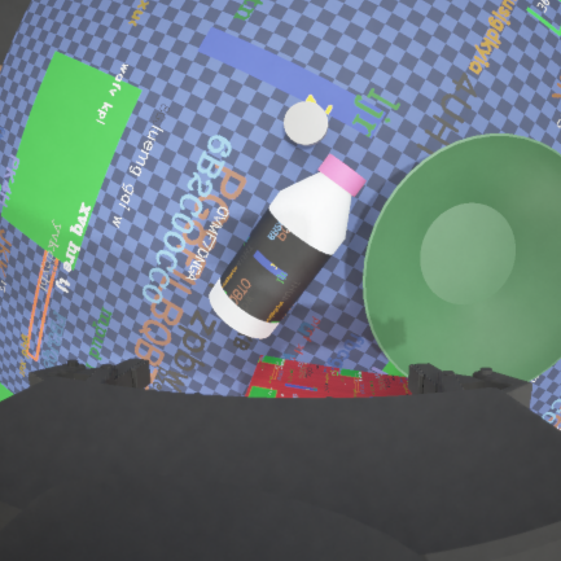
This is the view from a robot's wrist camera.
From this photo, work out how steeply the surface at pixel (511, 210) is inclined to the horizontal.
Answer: 44 deg.
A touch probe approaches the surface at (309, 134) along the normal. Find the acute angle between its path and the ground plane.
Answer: 89 deg.
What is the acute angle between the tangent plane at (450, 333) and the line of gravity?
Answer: 43 deg.
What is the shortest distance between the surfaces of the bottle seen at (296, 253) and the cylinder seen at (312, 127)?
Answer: 1.2 cm.
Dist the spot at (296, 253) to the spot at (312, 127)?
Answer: 8.5 cm.
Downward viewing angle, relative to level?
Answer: 71 deg.
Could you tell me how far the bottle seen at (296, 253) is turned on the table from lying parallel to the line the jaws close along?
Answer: 54 deg.
